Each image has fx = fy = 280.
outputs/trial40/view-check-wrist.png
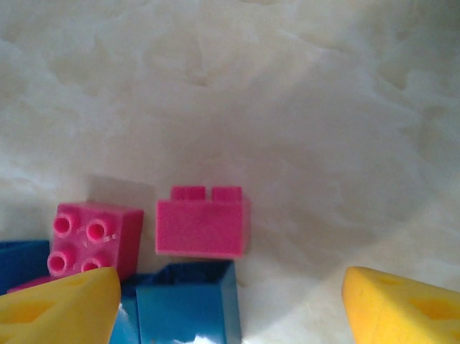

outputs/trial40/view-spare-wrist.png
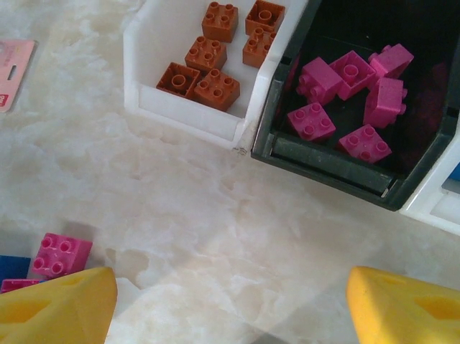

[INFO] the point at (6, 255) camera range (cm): 24.3
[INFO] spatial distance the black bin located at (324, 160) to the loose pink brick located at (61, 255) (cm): 21.8
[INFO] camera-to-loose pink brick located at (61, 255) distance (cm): 22.2
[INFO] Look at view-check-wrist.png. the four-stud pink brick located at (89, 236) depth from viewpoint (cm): 11.4
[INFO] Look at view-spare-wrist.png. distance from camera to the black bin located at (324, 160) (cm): 21.4
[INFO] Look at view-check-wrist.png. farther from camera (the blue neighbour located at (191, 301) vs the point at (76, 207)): point at (76, 207)
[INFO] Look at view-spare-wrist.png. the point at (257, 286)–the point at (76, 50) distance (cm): 31.9
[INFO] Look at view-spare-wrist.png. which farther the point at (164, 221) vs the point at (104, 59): point at (104, 59)
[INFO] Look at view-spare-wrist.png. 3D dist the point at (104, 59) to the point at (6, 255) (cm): 21.7
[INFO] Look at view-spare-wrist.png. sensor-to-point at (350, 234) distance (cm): 23.3
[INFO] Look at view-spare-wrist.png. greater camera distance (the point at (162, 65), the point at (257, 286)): point at (162, 65)
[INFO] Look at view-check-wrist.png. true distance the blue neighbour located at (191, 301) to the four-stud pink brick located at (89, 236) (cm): 5.0
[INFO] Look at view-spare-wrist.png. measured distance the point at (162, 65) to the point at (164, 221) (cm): 14.5
